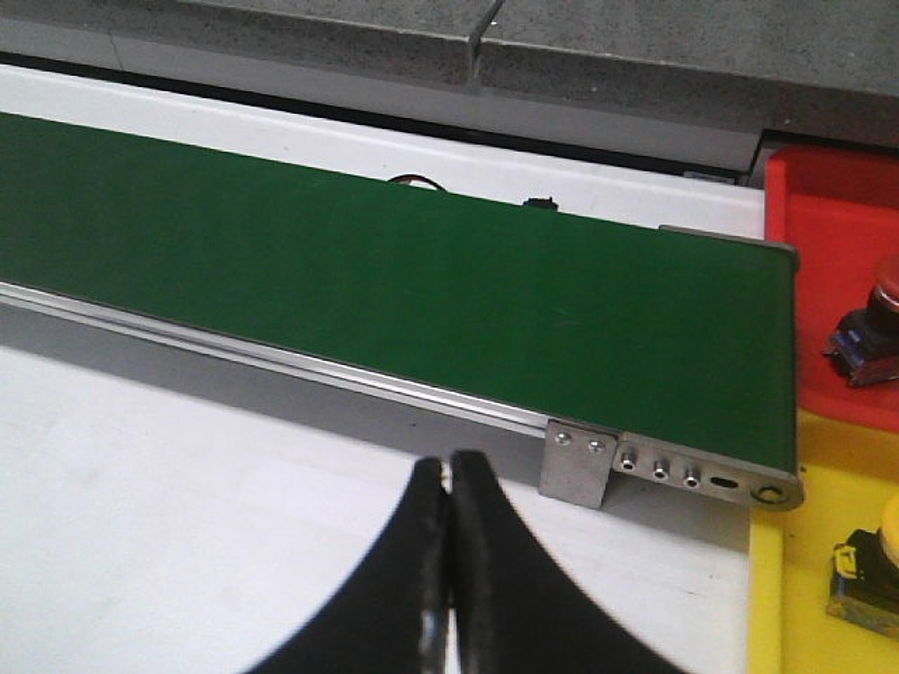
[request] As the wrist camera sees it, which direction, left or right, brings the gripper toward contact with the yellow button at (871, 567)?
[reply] right
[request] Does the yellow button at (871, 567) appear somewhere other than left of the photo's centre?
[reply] yes
